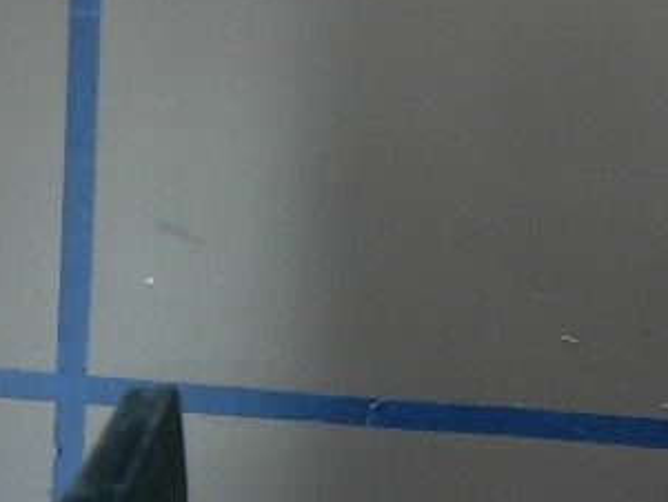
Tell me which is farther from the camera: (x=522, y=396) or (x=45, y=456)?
(x=45, y=456)

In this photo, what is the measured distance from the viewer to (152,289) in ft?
1.118

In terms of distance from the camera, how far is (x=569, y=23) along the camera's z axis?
1.004ft

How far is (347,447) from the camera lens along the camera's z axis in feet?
1.139

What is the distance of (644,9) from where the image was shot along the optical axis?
30.2cm

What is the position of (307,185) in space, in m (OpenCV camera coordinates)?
(-0.008, -0.021, 0.327)

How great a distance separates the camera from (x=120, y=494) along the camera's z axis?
12.1 centimetres

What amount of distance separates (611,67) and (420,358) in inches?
4.34

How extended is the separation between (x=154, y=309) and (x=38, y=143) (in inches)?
2.52

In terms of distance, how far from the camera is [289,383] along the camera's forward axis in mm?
344

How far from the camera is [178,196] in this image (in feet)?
1.091

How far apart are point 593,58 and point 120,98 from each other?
0.147 meters

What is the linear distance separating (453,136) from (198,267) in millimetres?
92

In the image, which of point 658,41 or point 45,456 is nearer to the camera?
point 658,41

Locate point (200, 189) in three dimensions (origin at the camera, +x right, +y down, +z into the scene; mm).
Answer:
(-42, -19, 331)

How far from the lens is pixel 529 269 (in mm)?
326

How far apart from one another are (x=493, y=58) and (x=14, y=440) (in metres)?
0.200

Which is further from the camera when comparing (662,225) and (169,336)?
(169,336)

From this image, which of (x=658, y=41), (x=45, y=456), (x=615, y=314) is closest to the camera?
(x=658, y=41)

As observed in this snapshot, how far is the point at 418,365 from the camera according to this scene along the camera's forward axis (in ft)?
1.107

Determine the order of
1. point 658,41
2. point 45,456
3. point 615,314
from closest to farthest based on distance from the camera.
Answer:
point 658,41 → point 615,314 → point 45,456

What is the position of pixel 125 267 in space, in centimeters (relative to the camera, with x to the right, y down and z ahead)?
(-6.6, 0.5, 34.0)

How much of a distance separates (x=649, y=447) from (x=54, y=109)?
0.715ft
